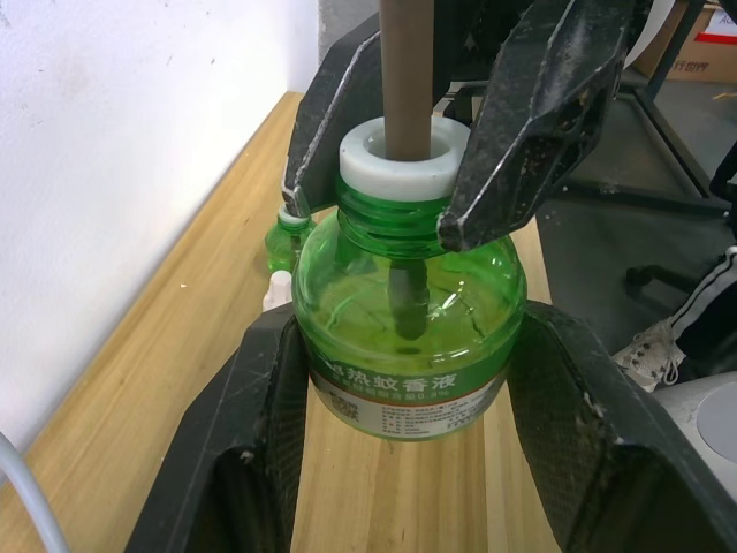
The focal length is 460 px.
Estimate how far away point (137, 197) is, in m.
0.31
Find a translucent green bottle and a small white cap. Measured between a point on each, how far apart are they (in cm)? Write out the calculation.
Translucent green bottle: pixel (410, 322), depth: about 6.9 cm
Small white cap: pixel (380, 177), depth: about 6.0 cm
Difference across the image: about 2.0 cm
Depth difference = 6.9 - 6.0 = 0.9 cm
Distance = sqrt(difference across the image^2 + depth difference^2) = sqrt(2.0^2 + 0.9^2) = 2.2 cm
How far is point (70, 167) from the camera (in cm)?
24.5
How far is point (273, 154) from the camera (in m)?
0.47
